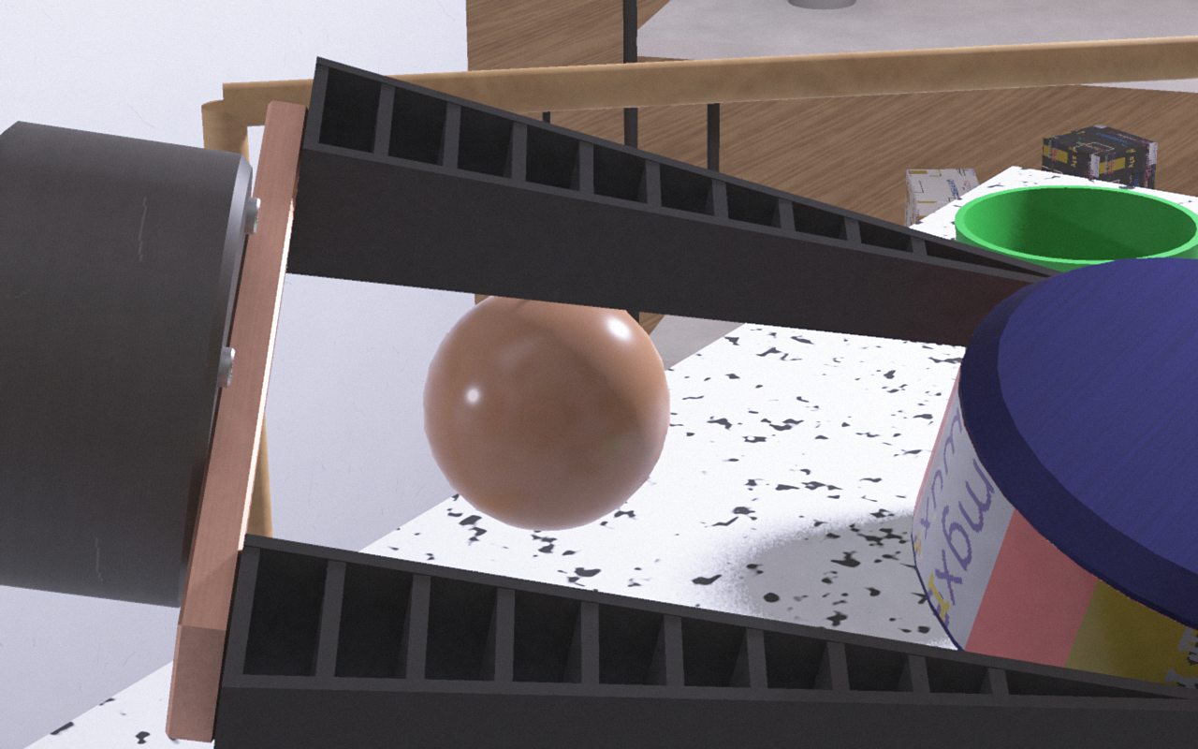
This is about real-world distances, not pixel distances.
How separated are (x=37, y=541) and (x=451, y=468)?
0.890 ft

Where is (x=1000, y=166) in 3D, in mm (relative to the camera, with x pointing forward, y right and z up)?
(4068, 607, 315)

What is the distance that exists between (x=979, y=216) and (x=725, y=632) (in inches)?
23.11

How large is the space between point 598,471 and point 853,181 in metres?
3.45

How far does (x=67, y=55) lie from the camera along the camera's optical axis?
1.21m

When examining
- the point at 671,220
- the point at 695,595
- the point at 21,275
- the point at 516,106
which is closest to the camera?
the point at 21,275

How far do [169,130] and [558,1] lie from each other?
383.4cm

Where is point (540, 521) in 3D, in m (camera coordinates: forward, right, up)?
(0.603, -0.013, -0.033)

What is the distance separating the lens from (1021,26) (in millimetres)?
2376

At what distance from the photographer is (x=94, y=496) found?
1.077 feet

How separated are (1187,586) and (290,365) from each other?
1.08 meters

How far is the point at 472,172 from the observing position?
38.9 centimetres

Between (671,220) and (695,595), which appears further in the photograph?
(695,595)

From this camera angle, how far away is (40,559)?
33.6 centimetres

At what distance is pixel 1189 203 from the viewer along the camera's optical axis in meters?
1.23

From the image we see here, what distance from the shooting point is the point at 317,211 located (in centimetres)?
39.0

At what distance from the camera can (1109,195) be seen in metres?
0.90

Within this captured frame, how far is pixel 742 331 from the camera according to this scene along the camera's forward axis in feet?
3.56

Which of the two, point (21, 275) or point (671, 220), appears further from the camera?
point (671, 220)

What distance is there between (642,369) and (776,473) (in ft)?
1.19

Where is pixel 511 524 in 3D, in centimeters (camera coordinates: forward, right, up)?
(60.9, -2.0, -3.4)

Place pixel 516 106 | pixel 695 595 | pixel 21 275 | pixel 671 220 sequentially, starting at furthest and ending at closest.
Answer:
pixel 695 595 → pixel 516 106 → pixel 671 220 → pixel 21 275
